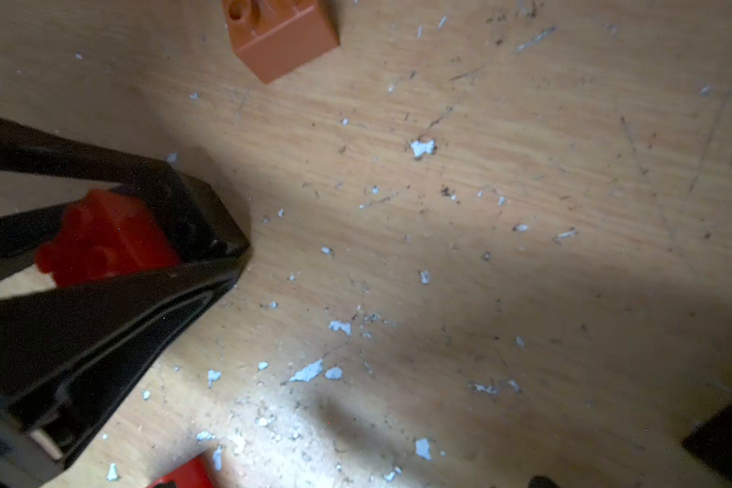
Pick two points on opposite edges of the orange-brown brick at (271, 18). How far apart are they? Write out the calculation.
True size ≈ 3.3 cm
Opposite edges: (228, 32), (325, 1)
Size in pixels = √((325 − 228)² + (32 − 1)²) = 102 px
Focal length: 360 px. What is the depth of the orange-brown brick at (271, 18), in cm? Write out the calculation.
Distance = focal length × true size / size in pixels = 360 × 3.3 / 102 = 11.6 cm
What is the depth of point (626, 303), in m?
0.101
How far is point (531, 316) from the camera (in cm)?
10.8
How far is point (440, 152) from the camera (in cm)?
11.7
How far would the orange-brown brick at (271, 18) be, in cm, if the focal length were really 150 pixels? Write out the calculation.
Distance = focal length × true size / size in pixels = 150 × 3.3 / 102 = 4.9 cm
